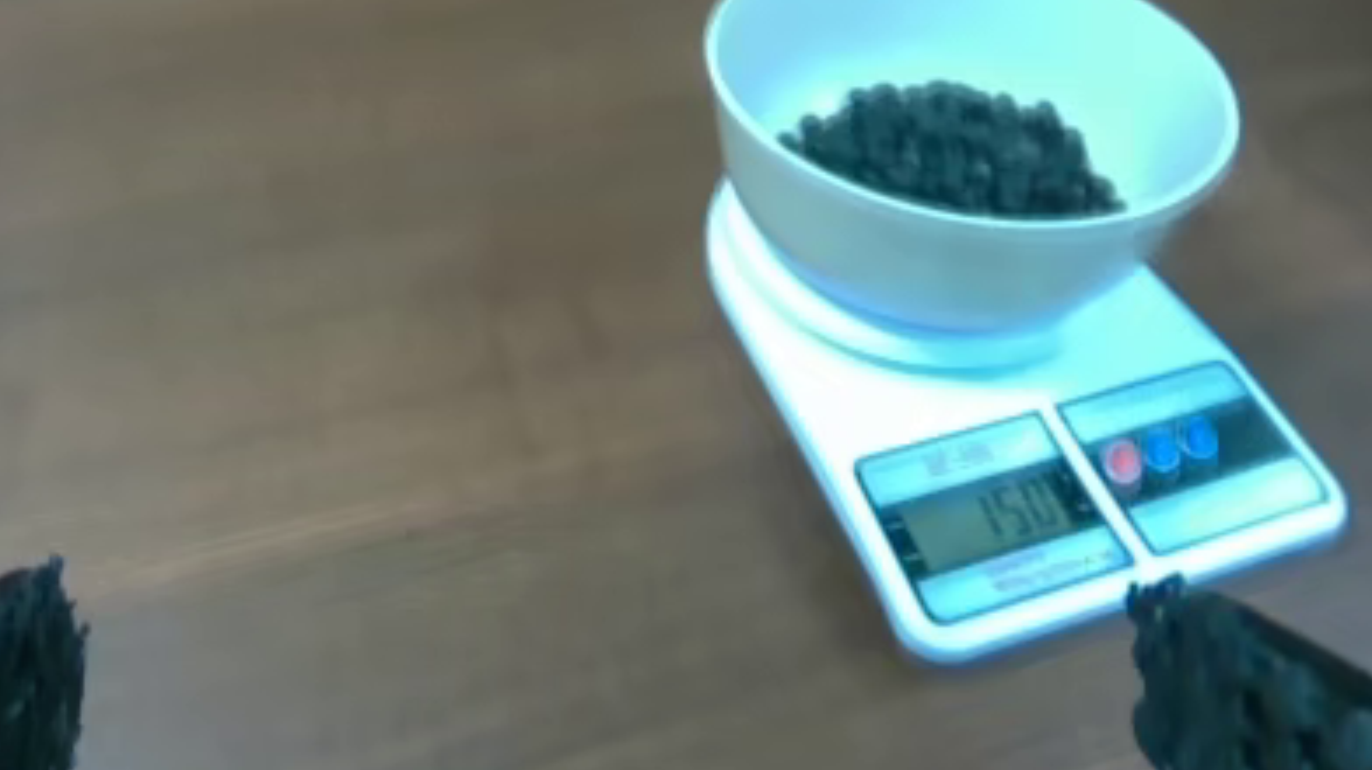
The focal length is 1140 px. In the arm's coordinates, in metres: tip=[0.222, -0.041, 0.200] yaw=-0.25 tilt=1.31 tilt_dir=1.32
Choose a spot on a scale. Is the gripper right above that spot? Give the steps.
Scale: pixel (1069, 463)
Spot straight below the gripper: below the picture
Offset right in the picture ≈ 0.135 m
Offset up in the picture ≈ 0.170 m
Picture right, in the arm's axes = (cos(yaw), sin(yaw)) = (cos(-0.25), sin(-0.25)) = (0.969, -0.247)
Picture up, in the arm's axes = (-sin(yaw), cos(yaw)) = (0.247, 0.969)
Move = offset right * picture right + offset up * picture up = 0.135 * (0.969, -0.247) + 0.170 * (0.247, 0.969) = (0.173, 0.131) m
Target = tip + move = (0.222, -0.041) + (0.173, 0.131) = (0.395, 0.090) m
Length of the move = sqrt(0.173^2 + 0.131^2) = 0.217 m
Lined up (within 0.02 m)? 0.217 >= 0.02, so no
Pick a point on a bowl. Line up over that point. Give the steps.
Bowl: pixel (897, 8)
Spot straight below the gripper: below the picture
Offset right in the picture ≈ 0.101 m
Offset up in the picture ≈ 0.339 m
Picture right, in the arm's axes = (cos(yaw), sin(yaw)) = (cos(-0.25), sin(-0.25)) = (0.969, -0.247)
Picture up, in the arm's axes = (-sin(yaw), cos(yaw)) = (0.247, 0.969)
Move = offset right * picture right + offset up * picture up = 0.101 * (0.969, -0.247) + 0.339 * (0.247, 0.969) = (0.182, 0.304) m
Target = tip + move = (0.222, -0.041) + (0.182, 0.304) = (0.404, 0.263) m
Length of the move = sqrt(0.182^2 + 0.304^2) = 0.354 m
Lined up before moving (within 0.02 m)? 0.354 >= 0.02, so no
